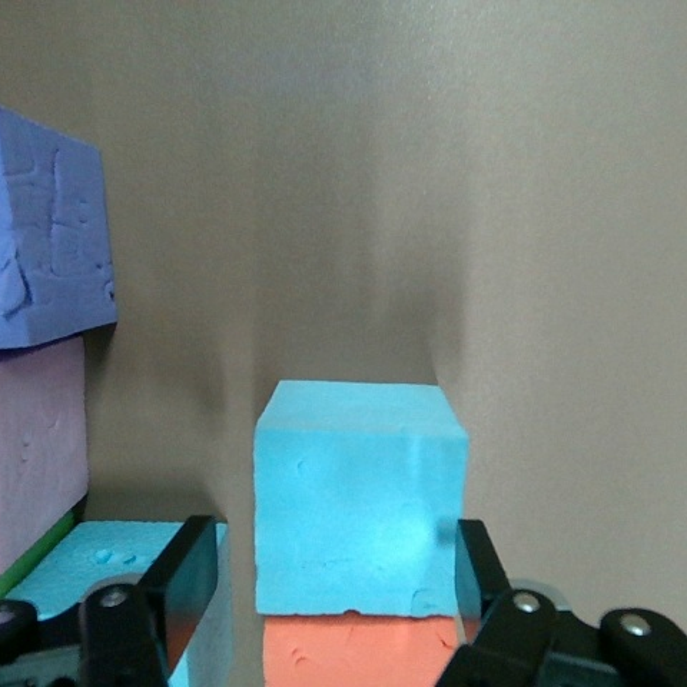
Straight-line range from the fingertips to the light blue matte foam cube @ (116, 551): 88 mm.
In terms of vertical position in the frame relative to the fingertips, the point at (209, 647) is further down.
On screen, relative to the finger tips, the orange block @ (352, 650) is lower.
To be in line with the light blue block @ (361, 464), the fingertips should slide 8 mm right.
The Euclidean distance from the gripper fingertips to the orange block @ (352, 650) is 26 mm.
